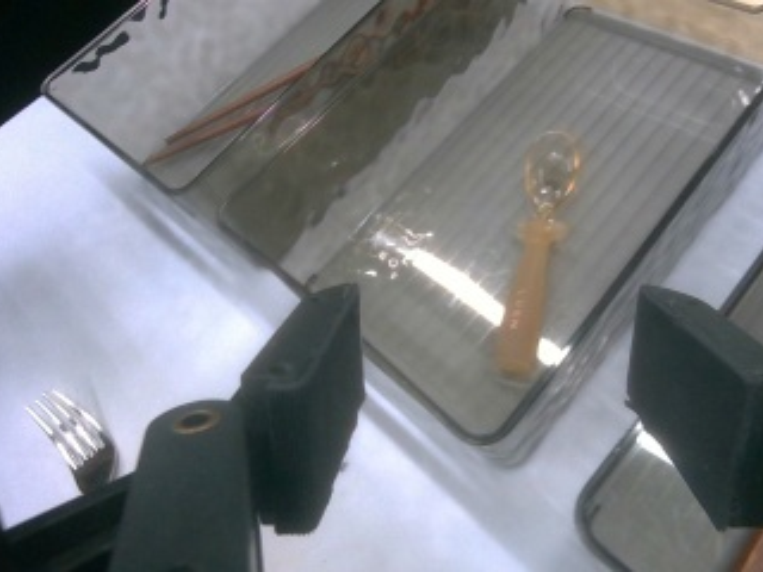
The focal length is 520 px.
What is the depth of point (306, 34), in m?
0.39
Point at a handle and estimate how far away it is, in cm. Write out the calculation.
Pixel: (544, 232)
Opposite edges: (511, 377), (544, 221)
Span in pixels = √((544 - 511)² + (377 - 221)²) = 159 px
Physical span ≈ 7.9 cm
Distance = focal length × physical span / span in pixels = 520 × 7.9 / 159 = 25.8 cm
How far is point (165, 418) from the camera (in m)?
0.07
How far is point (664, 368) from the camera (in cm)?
8.7
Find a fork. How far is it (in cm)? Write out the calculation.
Pixel: (72, 430)
Opposite edges: (58, 449), (96, 424)
Span in pixels = √((96 - 58)² + (449 - 424)²) = 45 px
Physical span ≈ 2.3 cm
Distance = focal length × physical span / span in pixels = 520 × 2.3 / 45 = 26.6 cm
